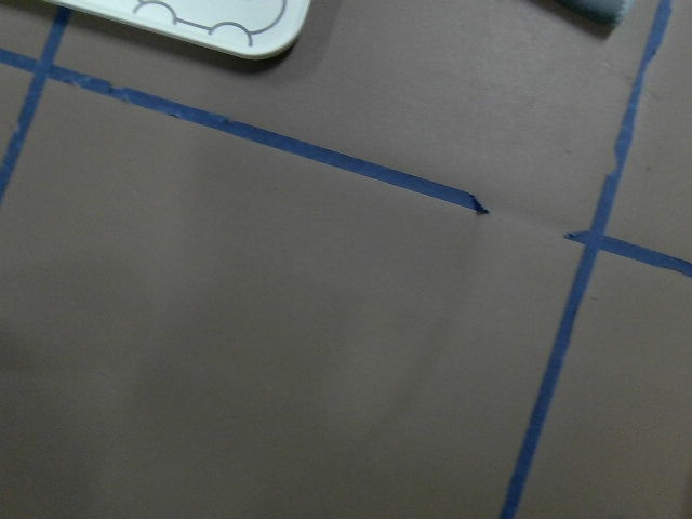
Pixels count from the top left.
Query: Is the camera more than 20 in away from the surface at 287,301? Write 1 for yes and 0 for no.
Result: 0
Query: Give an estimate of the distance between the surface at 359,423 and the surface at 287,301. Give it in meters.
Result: Roughly 0.094 m.
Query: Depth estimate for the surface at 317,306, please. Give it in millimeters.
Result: Roughly 334 mm.
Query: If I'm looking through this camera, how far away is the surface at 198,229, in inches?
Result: Roughly 13.3 in.
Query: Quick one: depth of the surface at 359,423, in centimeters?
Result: Roughly 33.0 cm.
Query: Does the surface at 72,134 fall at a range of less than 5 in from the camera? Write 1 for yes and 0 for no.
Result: 0
